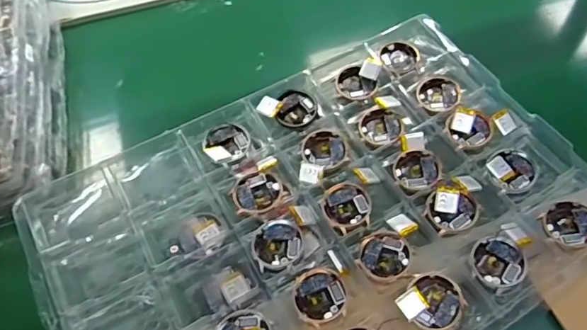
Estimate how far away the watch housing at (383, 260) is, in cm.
40.1
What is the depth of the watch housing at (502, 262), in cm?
39.5
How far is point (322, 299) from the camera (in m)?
0.382
